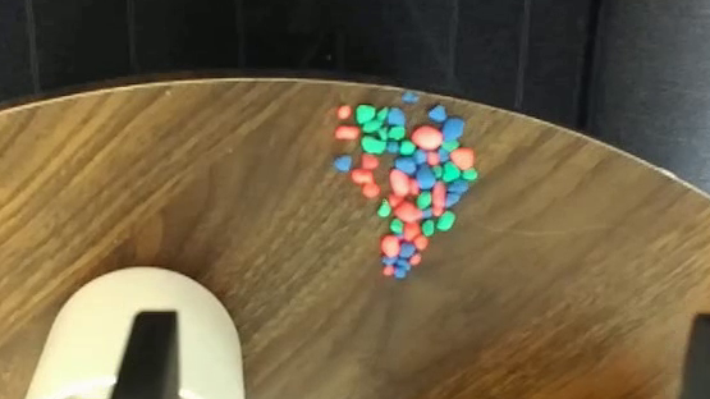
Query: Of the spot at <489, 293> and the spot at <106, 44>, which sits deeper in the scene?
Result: The spot at <106, 44>
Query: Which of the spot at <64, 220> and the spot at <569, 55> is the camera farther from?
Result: The spot at <569, 55>
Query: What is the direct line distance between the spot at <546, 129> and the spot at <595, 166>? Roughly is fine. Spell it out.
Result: Three centimetres
